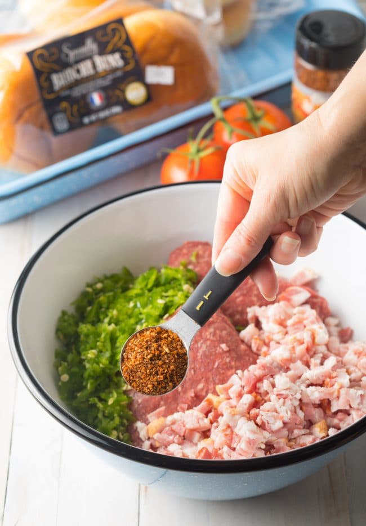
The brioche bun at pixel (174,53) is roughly 0.093 meters across.
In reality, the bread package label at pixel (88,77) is 0.089 meters wide.
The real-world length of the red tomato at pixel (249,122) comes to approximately 0.062 meters.
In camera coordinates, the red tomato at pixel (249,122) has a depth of 0.809 meters.
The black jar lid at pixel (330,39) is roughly 0.056 meters across.
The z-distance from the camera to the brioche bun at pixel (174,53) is 0.831 meters.
